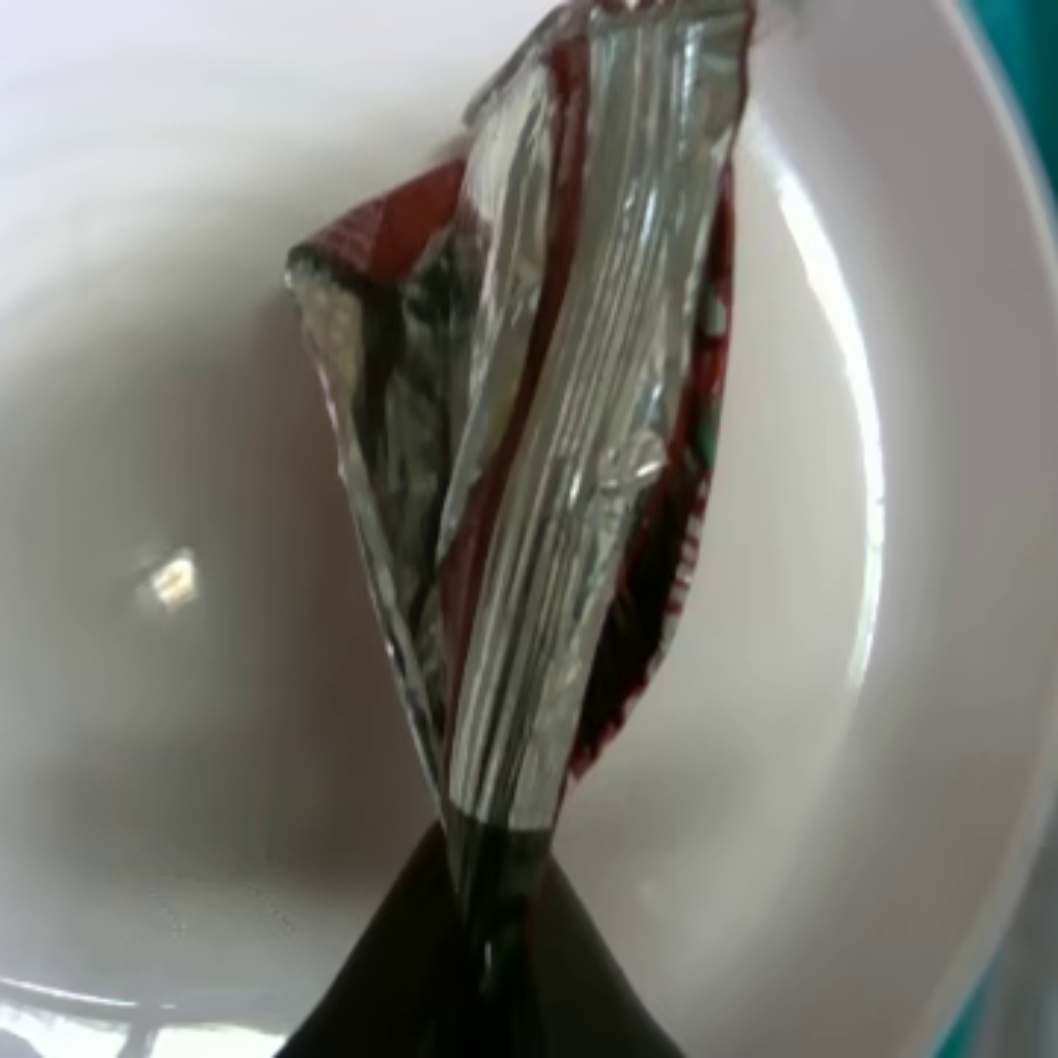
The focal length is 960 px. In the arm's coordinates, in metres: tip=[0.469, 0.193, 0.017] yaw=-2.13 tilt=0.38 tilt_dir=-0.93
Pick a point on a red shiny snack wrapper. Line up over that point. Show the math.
Red shiny snack wrapper: pixel (548, 442)
Spot straight below the gripper: (462, 829)
Error right in the image: about 0.004 m
Error up in the image: about 0.043 m
Image right, in the arm's axes = (cos(yaw), sin(yaw)) = (cos(-2.13), sin(-2.13)) = (-0.531, -0.848)
Image up, in the arm's axes = (-sin(yaw), cos(yaw)) = (0.848, -0.531)
Move = error right * image right + error up * image up = 0.004 * (-0.531, -0.848) + 0.043 * (0.848, -0.531) = (0.034, -0.026) m
New position = tip + move = (0.469, 0.193) + (0.034, -0.026) = (0.503, 0.167) m
Distance to move = sqrt(0.034^2 + (-0.026)^2) = 0.043 m
Lined up before moving (within 0.02 m)? 0.043 >= 0.02, so no
